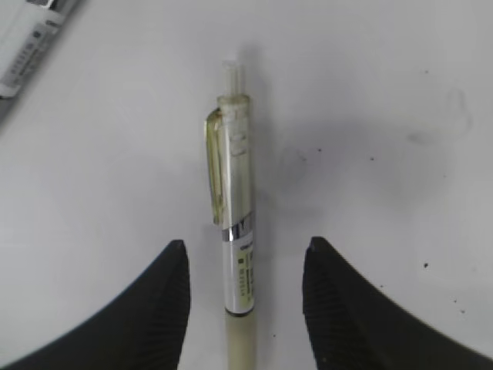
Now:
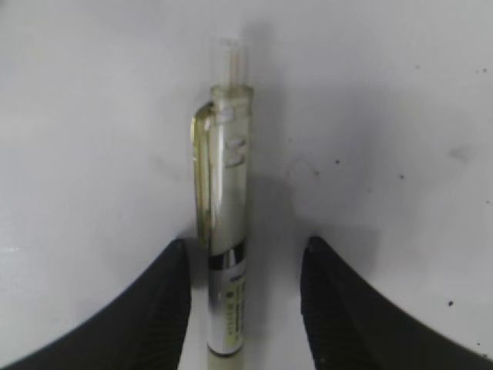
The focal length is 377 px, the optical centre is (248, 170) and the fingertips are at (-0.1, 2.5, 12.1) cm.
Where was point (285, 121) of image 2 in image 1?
[275, 120]
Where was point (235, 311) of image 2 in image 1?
[246, 275]
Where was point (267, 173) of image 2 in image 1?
[265, 161]
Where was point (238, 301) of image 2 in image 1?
[248, 267]
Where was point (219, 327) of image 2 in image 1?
[233, 289]
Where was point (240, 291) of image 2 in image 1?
[249, 259]
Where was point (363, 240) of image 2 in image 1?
[344, 211]
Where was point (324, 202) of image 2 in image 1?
[311, 182]
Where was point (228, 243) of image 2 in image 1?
[237, 217]
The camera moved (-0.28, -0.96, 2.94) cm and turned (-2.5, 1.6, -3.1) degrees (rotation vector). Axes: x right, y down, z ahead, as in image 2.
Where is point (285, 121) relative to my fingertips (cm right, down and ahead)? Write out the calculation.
Match in image 1: (275, 120)
Lens distortion: small
Corrected for the turn = (275, 120) rotated by (2.5, -1.6, 3.1) degrees = (268, 105)
Shift in x = 268 - 285 = -17 px
Pixels from centre = 268 - 248 = 20 px
Depth = (focal length × move right - pixels from centre × move ahead) / shift = (377 × (-0.28) - 20 × 2.94) / (-17) = (-105.56 - 58.8) / (-17) = -164.36 / (-17) = 9.7 cm
Right of the camera = (x - centre x) × depth / focal length = (285 - 248) × 9.7 / 377 = 1.0 cm
Down from the camera = (y - centre y) × depth / focal length = (121 - 170) × 9.7 / 377 = -1.3 cm
Offset = (right, down, depth) - fingertips = (1.0, -1.3, 9.7) - (-0.1, 2.5, 12.1) = (1.1, -3.8, -2.4) cm
Would the fingertips close on that exact spot? no
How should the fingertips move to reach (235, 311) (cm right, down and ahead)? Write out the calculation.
Match in image 1: (246, 275)
Lens distortion: small
Corrected for the turn = (246, 275) rotated by (2.5, -1.6, 3.1) degrees = (230, 257)
Shift in y = 257 - 311 = -54 px
Pixels from centre = 257 - 170 = 87 px
Depth = (focal length × move down - pixels from centre × move ahead) / shift = (377 × (-0.96) - 87 × 2.94) / (-54) = (-361.92 - 255.78) / (-54) = -617.7 / (-54) = 11.4 cm
Right of the camera = (x - centre x) × depth / focal length = (235 - 248) × 11.4 / 377 = -0.4 cm
Down from the camera = (y - centre y) × depth / focal length = (311 - 170) × 11.4 / 377 = 4.3 cm
Offset = (right, down, depth) - fingertips = (-0.4, 4.3, 11.4) - (-0.1, 2.5, 12.1) = (-0.3, 1.8, -0.7) cm
Would the fingertips close on that exact spot? maybe
